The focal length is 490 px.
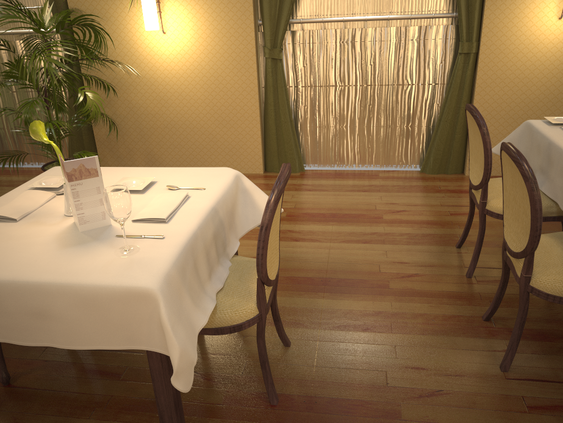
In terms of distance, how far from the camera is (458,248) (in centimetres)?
313

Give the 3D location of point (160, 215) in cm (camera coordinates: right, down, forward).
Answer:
(-46, 1, 188)

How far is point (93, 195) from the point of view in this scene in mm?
1795

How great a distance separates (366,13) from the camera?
13.6 ft

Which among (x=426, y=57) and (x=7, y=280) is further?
(x=426, y=57)

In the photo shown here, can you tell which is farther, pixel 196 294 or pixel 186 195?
pixel 186 195

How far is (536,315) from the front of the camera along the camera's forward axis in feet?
8.06

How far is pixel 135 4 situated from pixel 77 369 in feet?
10.4

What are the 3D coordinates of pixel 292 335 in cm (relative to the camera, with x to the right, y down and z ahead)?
(5, 61, 240)

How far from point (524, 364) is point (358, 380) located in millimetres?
740

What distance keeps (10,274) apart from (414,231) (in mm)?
2563

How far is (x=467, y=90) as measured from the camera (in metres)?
4.09

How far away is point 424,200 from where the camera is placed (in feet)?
12.7

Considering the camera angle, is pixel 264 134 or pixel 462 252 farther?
pixel 264 134

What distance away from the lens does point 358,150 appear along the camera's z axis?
4.58 meters

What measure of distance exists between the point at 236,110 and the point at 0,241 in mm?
2912

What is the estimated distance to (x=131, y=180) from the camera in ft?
7.43

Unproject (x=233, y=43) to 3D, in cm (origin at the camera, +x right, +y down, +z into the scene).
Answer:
(-41, -144, 419)

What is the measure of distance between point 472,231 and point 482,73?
1464 mm

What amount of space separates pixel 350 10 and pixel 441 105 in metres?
1.15

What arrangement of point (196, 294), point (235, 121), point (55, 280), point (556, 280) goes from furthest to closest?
point (235, 121)
point (556, 280)
point (196, 294)
point (55, 280)

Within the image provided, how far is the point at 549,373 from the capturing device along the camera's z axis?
209cm

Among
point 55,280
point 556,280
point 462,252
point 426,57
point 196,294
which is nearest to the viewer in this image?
point 55,280
